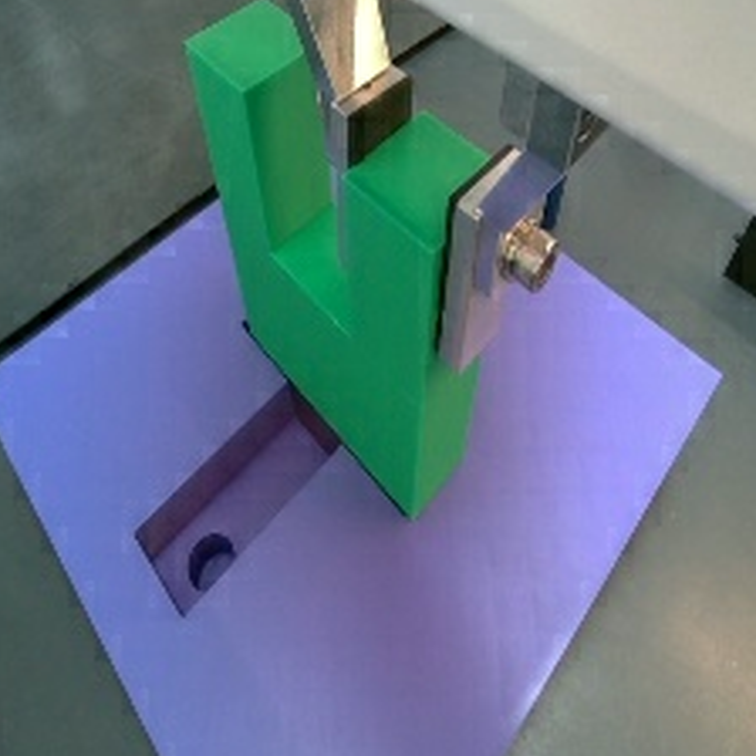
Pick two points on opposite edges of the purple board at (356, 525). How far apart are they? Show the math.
Physical span ≈ 23.9 cm
Endpoints: (37, 341), (566, 647)
Apparent span = √((566 − 37)² + (647 − 341)²) = 611 px
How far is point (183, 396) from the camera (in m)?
0.22
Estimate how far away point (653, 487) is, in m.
0.20
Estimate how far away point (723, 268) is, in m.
0.33
